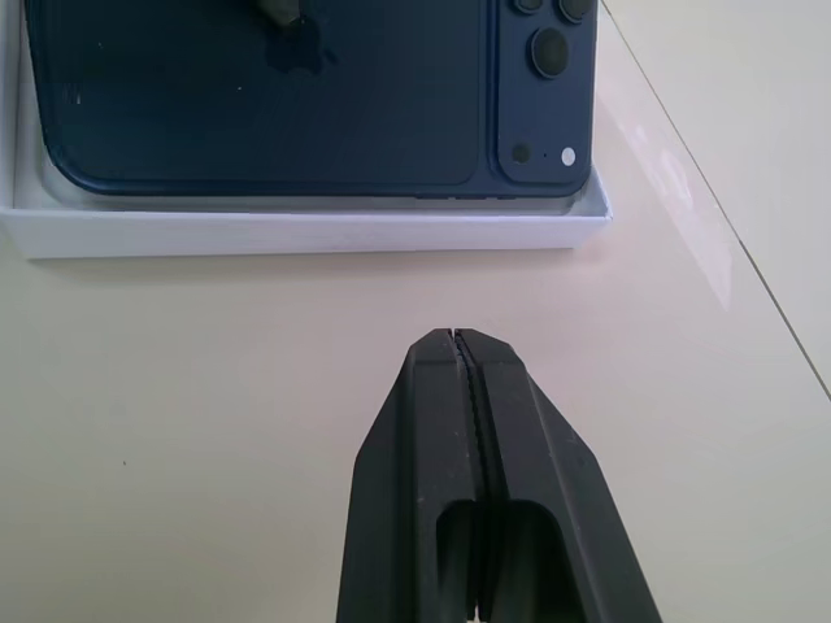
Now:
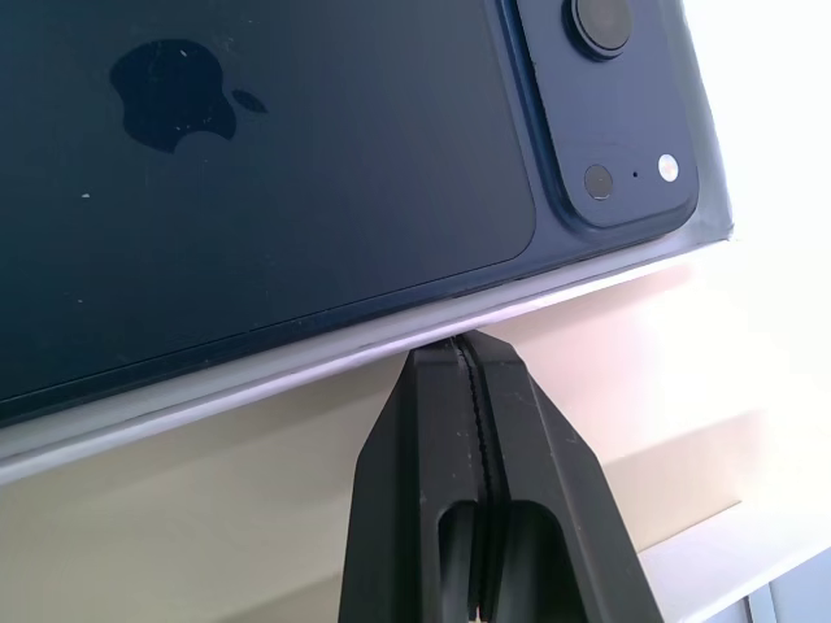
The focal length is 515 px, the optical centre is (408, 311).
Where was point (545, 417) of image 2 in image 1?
on the gripper
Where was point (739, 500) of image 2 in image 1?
out of view
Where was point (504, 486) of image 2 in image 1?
on the gripper
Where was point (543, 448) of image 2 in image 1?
on the gripper
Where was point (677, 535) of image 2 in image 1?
out of view
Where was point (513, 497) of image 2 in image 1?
on the gripper
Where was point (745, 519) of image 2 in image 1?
out of view
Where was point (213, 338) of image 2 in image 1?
moved
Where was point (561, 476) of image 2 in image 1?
on the gripper
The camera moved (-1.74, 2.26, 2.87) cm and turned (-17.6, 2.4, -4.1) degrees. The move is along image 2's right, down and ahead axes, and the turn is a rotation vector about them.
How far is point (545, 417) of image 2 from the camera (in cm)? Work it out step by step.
Same point in image 1: it moves with the camera, so can't triangulate
Depth ≈ 7.0 cm
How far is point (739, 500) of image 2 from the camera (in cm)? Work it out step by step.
Same point in image 1: out of view, so can't triangulate
Depth ≈ 14.3 cm
